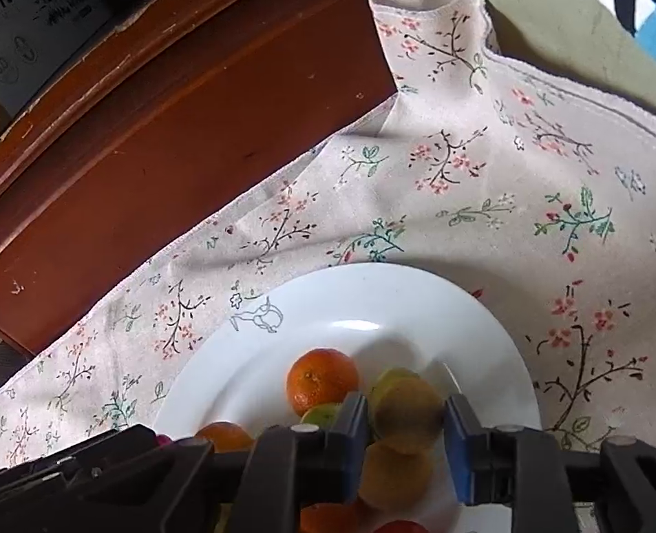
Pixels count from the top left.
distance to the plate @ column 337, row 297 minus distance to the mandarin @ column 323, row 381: 5 cm
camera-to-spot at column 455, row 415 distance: 12 cm
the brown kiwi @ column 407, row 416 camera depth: 18 cm
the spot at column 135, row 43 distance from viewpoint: 27 cm
